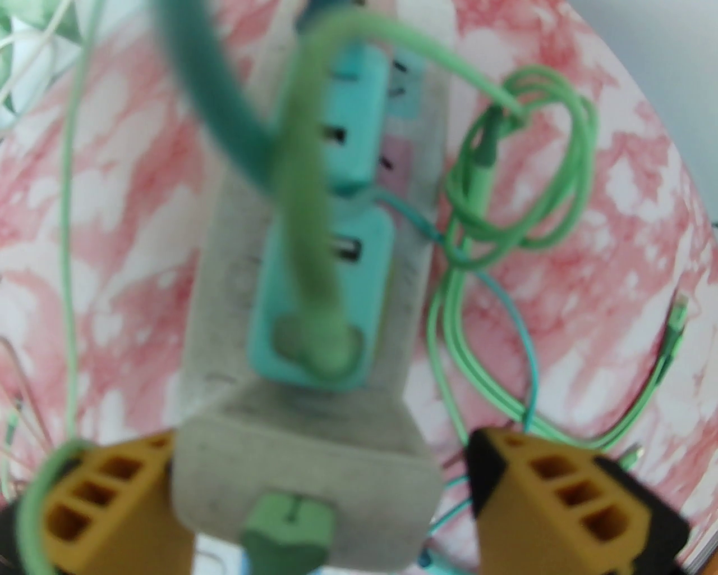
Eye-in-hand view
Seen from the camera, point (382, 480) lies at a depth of 6 cm.
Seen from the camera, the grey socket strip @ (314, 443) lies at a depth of 6 cm.
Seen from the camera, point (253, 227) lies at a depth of 12 cm.
